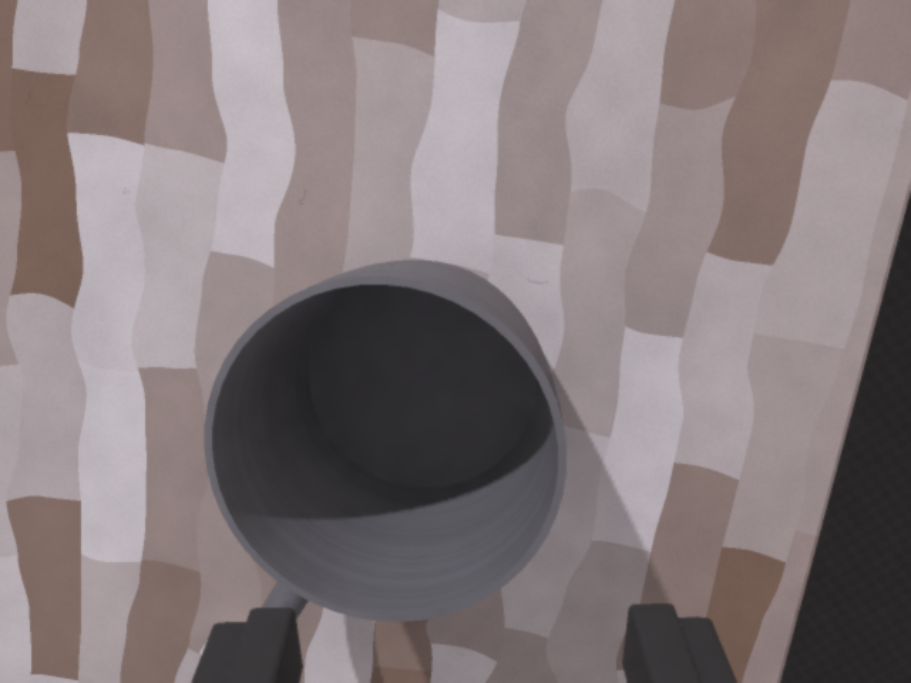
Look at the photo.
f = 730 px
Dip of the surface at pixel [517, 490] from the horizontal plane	86 deg
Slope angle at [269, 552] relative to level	89 deg
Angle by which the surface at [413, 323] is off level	0 deg
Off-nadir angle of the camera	14 deg
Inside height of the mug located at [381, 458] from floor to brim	69 millimetres
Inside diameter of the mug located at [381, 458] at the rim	85 millimetres
